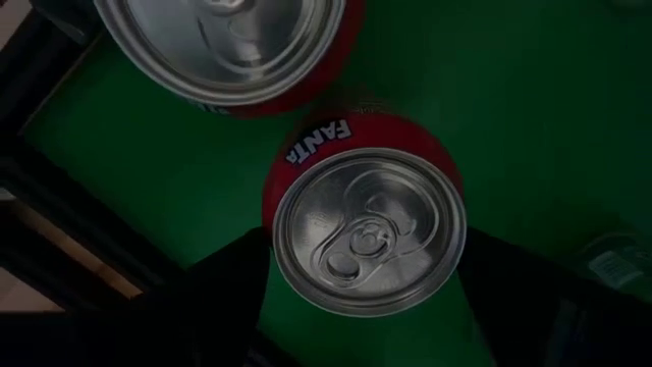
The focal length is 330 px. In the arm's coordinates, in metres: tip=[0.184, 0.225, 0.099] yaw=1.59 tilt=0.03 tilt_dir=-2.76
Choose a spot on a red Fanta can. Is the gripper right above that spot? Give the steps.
Red Fanta can: at (364, 220)
Spot straight below the gripper: (358, 244)
Error right in the image ≈ 0.000 m
Error up in the image ≈ 0.015 m
Image right, in the arm's axes = (cos(yaw), sin(yaw)) = (cos(1.59), sin(1.59)) = (-0.019, 1.000)
Image up, in the arm's axes = (-sin(yaw), cos(yaw)) = (-1.000, -0.019)
Move = error right * image right + error up * image up = 0.000 * (-0.019, 1.000) + 0.015 * (-1.000, -0.019) = (-0.015, 0.000) m
New position = tip + move = (0.184, 0.225) + (-0.015, 0.000) = (0.169, 0.225) m
Distance to move = sqrt((-0.015)^2 + 0.000^2) = 0.015 m
Lined up (within 0.02 m)? 0.015 < 0.02, so yes
